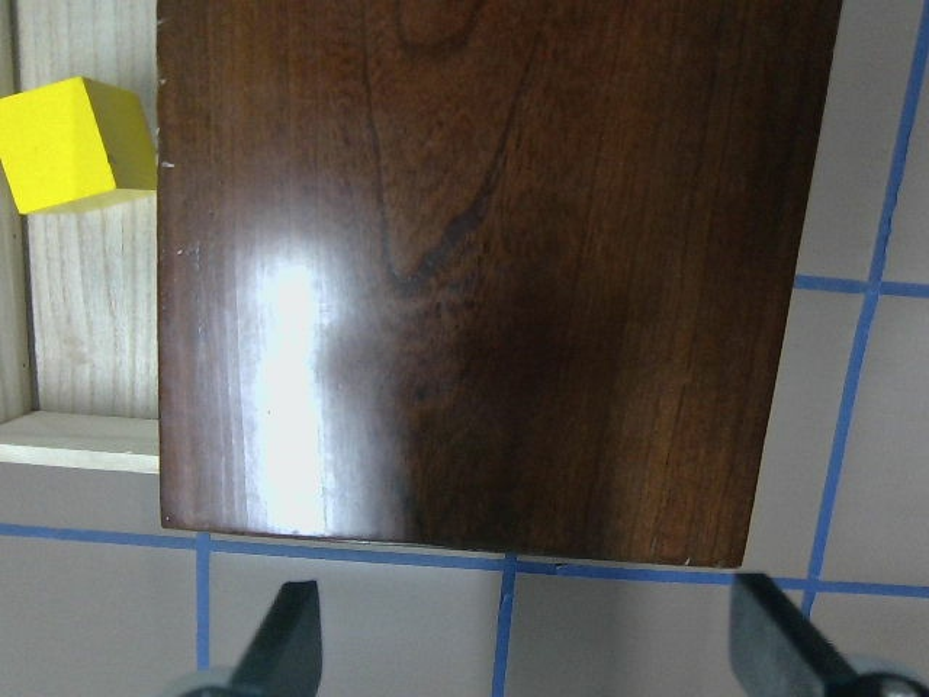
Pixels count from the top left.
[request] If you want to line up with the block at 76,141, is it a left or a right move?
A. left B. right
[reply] A
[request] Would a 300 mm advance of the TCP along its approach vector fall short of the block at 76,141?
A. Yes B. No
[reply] B
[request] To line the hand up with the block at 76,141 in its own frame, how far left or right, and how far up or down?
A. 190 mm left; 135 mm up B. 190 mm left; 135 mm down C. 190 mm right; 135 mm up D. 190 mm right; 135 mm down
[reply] A
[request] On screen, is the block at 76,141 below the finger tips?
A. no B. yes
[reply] A
